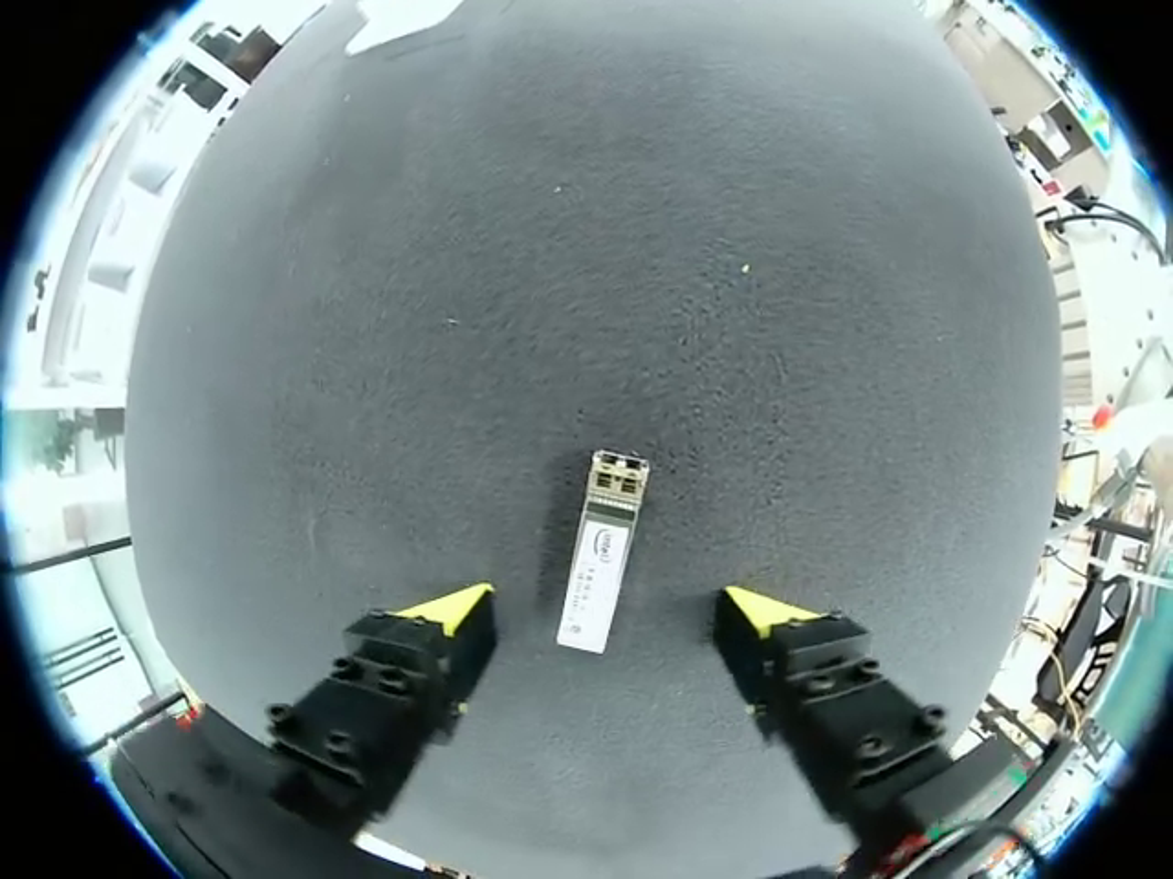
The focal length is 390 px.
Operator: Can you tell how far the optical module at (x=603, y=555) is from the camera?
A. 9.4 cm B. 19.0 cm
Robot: A. 9.4 cm
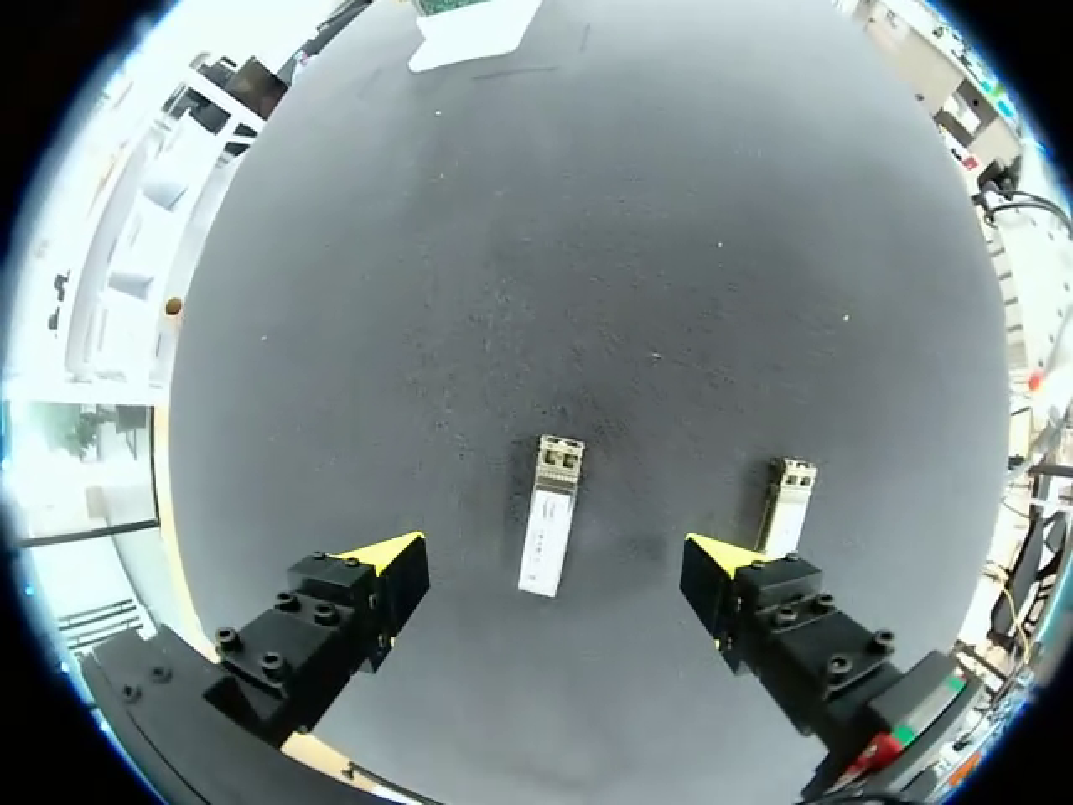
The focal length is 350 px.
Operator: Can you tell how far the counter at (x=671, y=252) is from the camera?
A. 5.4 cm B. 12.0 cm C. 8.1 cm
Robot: B. 12.0 cm
